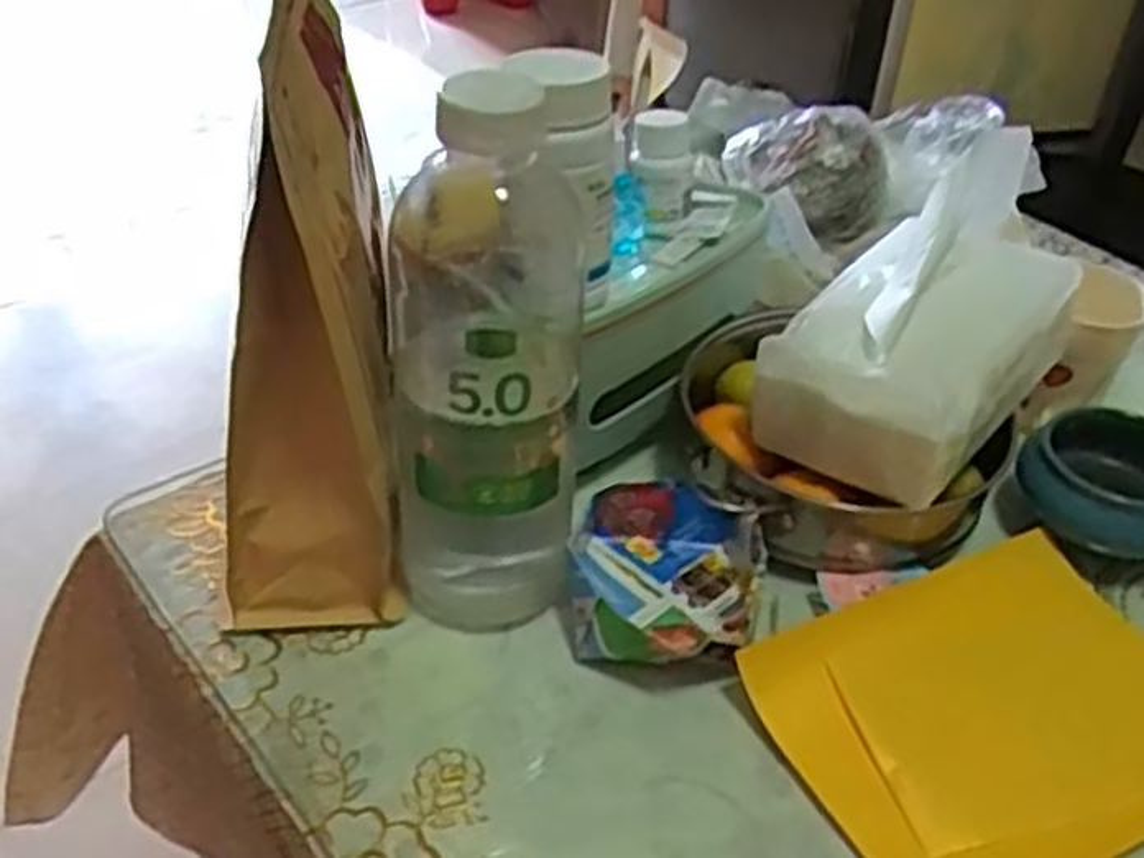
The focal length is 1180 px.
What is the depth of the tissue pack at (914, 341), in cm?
58.0
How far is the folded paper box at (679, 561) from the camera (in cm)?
55.8
